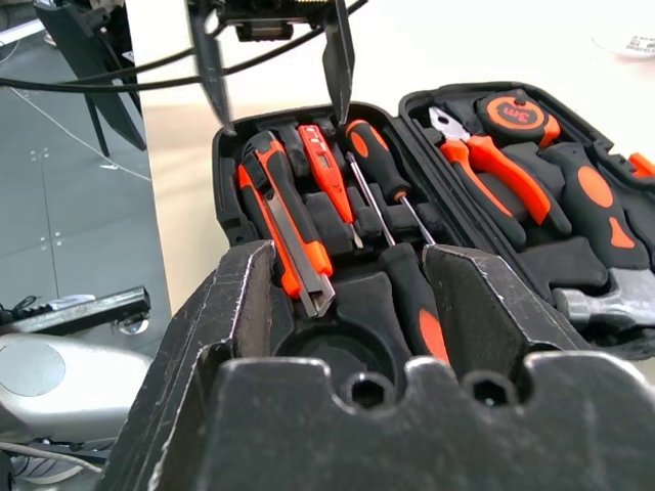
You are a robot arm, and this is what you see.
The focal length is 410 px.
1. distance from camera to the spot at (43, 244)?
1.165 m.
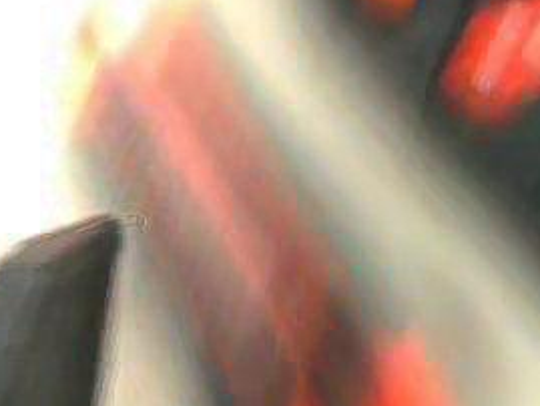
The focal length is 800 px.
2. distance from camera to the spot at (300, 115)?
0.176 m.
